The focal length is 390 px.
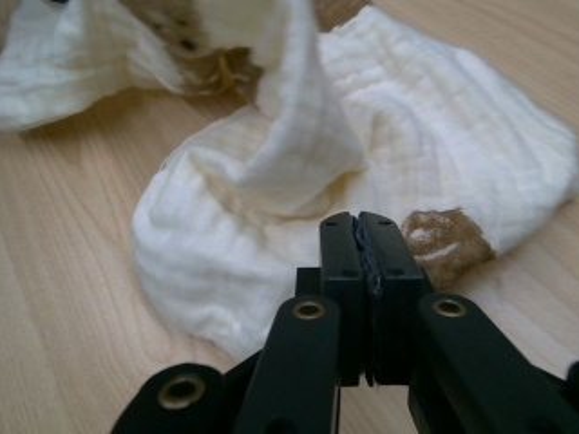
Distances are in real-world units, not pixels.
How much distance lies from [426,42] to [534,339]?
12.6 cm

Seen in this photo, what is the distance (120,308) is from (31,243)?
53 millimetres

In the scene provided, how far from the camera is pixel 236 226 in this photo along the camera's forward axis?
0.115 m

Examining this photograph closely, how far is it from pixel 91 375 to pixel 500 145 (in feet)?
0.527

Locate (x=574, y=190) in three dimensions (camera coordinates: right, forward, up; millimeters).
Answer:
(107, 139, 10)

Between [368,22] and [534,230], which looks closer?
[534,230]

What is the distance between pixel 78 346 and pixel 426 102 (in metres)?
0.159

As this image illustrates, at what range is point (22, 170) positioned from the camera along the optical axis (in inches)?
7.46

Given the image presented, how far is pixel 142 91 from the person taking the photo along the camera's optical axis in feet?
0.675

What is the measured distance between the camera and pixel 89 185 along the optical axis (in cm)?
17.9

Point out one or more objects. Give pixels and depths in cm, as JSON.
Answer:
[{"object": "cloth", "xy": [444, 154], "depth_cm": 13.6}]

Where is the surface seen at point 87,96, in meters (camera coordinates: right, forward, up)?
(-0.093, 0.189, 0.056)

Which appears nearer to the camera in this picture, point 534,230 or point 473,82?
point 534,230

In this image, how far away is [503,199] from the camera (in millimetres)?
116

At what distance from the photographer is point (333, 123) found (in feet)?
0.369

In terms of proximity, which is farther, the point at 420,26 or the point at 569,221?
the point at 420,26

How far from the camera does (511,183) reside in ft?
0.394

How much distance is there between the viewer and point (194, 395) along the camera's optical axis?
0.056m
